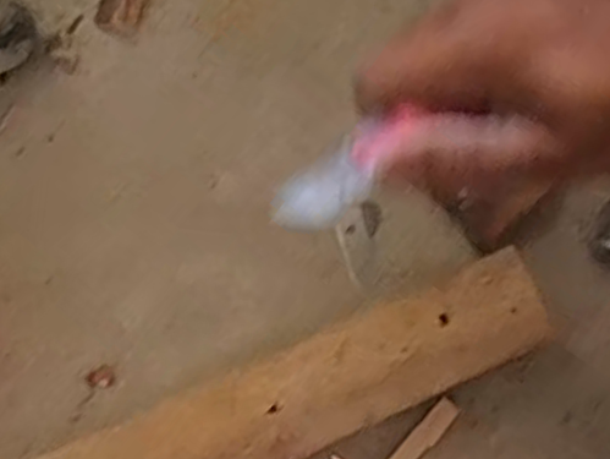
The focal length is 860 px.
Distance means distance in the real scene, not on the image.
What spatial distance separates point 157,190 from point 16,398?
0.155 metres

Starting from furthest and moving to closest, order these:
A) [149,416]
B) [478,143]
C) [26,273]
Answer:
1. [26,273]
2. [149,416]
3. [478,143]

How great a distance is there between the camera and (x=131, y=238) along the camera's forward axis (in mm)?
551

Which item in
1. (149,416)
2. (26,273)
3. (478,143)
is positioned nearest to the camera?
(478,143)

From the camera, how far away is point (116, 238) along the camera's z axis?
0.550 meters

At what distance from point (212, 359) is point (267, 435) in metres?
0.067

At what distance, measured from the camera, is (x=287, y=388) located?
1.614 feet

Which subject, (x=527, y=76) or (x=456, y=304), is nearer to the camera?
(x=527, y=76)

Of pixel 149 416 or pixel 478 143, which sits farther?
pixel 149 416

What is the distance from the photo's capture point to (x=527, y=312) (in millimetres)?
509

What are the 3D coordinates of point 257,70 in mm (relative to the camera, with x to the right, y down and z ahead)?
(-32, -107, 578)

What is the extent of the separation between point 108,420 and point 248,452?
0.093 metres

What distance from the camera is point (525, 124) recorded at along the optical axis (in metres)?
0.291

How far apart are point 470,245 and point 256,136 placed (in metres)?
0.155

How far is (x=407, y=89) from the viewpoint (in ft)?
0.993

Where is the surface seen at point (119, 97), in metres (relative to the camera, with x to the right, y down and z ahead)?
(-0.124, -0.088, 0.569)

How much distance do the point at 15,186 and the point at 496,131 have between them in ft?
1.183

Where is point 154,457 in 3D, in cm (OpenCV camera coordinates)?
(-8.4, 12.7, 48.3)

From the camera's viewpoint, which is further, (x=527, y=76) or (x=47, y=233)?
(x=47, y=233)

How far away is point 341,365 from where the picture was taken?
49.5cm

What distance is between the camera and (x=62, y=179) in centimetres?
55.4

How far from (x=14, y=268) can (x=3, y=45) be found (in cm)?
13.9

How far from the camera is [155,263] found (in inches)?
21.59
